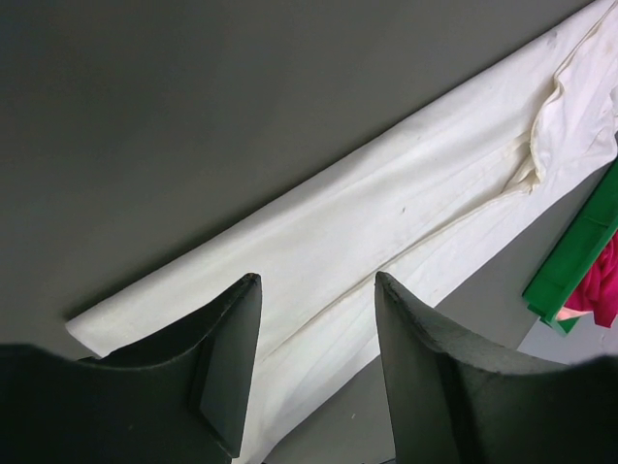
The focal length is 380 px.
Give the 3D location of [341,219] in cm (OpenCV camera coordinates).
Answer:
(2.3, -0.9, 27.3)

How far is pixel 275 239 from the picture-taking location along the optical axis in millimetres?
243

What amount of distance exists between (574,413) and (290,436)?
400mm

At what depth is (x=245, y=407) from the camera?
0.119m

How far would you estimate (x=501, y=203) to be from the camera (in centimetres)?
41.2

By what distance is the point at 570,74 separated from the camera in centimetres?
37.7

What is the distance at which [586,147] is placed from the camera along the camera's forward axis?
0.493 m

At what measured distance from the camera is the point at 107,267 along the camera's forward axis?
188mm

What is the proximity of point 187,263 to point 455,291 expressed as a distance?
36.3 cm

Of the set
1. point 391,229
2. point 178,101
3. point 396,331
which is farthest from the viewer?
point 391,229

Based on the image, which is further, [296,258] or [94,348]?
[296,258]

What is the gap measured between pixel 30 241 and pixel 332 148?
165 mm

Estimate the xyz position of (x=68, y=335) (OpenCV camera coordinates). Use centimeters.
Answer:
(-12.3, 5.3, 19.3)

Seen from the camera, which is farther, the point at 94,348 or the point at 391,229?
the point at 391,229

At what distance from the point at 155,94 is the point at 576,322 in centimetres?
96.8

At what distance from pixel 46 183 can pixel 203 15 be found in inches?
3.84

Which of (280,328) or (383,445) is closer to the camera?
(280,328)

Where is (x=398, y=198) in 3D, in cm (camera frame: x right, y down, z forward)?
(7.2, -2.7, 30.3)

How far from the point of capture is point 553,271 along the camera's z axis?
0.641 m

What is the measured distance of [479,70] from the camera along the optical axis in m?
0.296

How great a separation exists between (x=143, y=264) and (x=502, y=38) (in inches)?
12.18

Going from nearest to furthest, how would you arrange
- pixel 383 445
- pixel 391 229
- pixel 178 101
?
pixel 178 101 → pixel 391 229 → pixel 383 445

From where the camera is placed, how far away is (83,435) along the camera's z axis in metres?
0.045
